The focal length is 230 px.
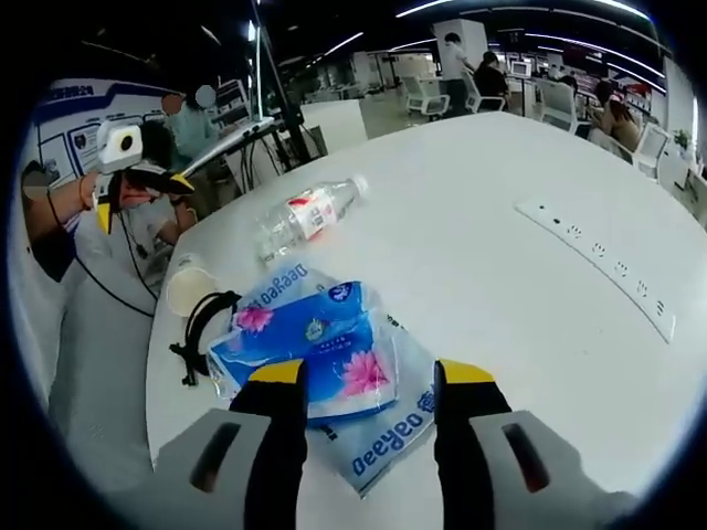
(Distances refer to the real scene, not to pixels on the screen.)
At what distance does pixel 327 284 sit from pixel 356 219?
12.1 cm

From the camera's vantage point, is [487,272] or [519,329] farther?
[487,272]

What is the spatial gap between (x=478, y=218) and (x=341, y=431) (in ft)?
0.879

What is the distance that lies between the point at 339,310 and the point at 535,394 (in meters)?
0.167

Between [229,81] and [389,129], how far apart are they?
11.623 feet

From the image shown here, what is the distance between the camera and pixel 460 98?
2.271m

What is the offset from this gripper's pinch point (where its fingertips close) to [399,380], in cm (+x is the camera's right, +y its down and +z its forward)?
(1.3, 2.9, 1.7)

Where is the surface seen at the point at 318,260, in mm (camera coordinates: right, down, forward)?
(-54, 2, 273)

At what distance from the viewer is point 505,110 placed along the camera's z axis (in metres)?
1.976

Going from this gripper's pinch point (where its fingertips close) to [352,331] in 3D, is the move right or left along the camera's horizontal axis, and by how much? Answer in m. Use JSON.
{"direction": "left", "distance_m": 0.019}

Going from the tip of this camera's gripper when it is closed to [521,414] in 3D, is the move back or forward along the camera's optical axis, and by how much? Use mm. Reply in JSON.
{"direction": "back", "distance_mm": 78}

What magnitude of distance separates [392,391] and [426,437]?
0.142 feet

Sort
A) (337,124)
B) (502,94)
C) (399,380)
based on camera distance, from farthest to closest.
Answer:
(502,94)
(337,124)
(399,380)

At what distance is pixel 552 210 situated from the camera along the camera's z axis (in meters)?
0.241

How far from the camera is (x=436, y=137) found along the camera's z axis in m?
0.511

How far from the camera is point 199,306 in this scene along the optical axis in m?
0.234

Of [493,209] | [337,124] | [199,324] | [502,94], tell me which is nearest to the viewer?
[199,324]

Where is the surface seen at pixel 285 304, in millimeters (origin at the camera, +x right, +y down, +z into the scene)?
(-79, 46, 220)

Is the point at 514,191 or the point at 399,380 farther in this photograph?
the point at 514,191

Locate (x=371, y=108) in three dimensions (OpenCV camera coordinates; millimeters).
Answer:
(147, -3128, 4168)

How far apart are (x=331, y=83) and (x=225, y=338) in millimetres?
5634

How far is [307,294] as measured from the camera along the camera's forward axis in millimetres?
224

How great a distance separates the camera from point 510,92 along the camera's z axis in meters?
2.120

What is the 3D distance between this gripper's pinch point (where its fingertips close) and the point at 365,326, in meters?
0.023

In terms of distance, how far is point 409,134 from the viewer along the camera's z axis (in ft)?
1.860

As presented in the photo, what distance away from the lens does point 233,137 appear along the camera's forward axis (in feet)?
1.370

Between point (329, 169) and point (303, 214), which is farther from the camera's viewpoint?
point (329, 169)
